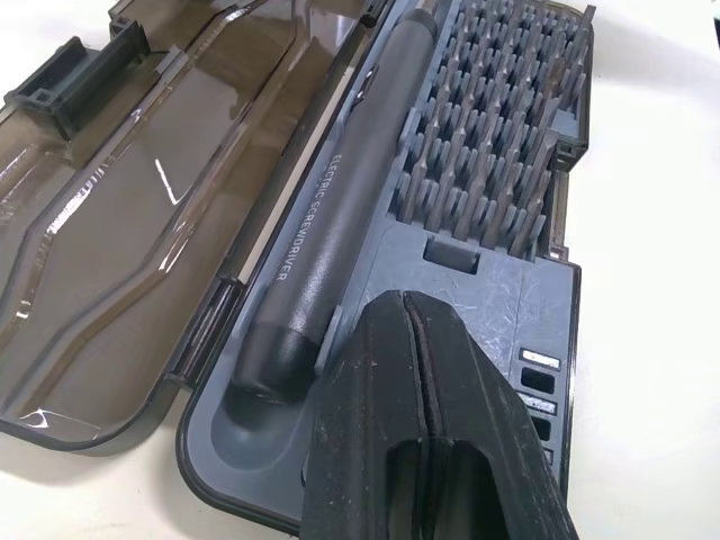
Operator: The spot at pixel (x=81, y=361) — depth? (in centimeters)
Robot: The depth is 9.4 cm.
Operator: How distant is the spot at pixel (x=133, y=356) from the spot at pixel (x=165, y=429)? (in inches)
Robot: 0.7 in
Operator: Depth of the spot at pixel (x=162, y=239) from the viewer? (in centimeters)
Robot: About 11.1 cm from the camera.
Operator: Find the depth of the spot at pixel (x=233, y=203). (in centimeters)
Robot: The spot at pixel (x=233, y=203) sits about 12.2 cm away.
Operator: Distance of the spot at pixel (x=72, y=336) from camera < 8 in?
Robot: Yes
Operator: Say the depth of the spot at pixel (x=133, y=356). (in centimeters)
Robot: 9.7 cm, roughly.
